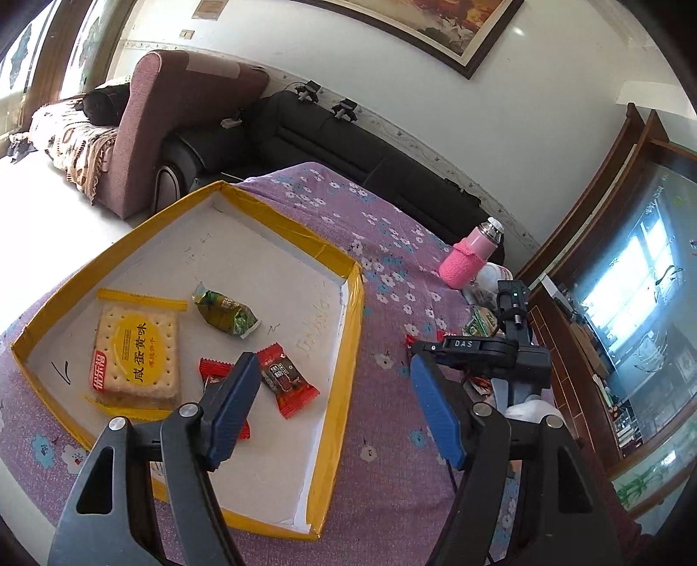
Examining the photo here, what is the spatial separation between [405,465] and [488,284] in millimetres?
609

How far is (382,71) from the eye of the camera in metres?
1.29

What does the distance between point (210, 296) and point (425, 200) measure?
5.081 ft

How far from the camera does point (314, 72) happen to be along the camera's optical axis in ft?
4.49

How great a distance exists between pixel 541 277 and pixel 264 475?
1.72 m

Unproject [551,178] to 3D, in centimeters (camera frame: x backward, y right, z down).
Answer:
(-136.0, 157.5, -78.0)

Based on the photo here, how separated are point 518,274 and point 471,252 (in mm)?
1468

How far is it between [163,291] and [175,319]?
4.3cm

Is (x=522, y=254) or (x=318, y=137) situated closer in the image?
(x=318, y=137)

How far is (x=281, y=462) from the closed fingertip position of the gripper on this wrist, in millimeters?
112

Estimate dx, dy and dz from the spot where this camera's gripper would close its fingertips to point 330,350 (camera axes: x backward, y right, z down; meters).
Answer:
(-0.148, -0.004, 0.033)

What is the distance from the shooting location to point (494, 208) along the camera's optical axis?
160.7cm

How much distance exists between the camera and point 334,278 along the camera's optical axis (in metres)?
0.36

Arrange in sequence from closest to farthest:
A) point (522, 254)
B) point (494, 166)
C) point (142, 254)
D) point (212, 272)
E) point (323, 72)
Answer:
point (142, 254) → point (212, 272) → point (323, 72) → point (494, 166) → point (522, 254)

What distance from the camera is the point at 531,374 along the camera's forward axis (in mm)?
192

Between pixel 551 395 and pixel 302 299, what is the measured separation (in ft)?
2.16

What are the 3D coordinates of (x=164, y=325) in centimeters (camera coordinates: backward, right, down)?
(-17.3, -13.0, 3.0)

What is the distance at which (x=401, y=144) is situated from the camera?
153.7 centimetres

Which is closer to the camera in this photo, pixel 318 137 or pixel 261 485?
pixel 261 485

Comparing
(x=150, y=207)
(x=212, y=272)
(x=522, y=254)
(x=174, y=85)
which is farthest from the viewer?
(x=522, y=254)

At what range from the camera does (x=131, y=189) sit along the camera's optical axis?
99.8 centimetres

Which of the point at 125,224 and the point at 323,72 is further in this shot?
the point at 323,72

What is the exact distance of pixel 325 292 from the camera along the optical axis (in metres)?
0.34

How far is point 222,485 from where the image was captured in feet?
0.43

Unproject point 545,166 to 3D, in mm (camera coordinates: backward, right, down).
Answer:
(-1336, 1497, -845)

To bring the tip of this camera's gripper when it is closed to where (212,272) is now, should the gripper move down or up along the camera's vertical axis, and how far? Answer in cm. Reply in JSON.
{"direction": "up", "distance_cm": 4.8}

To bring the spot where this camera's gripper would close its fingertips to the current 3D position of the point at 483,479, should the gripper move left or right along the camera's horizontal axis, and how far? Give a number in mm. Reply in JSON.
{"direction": "right", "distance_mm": 36}
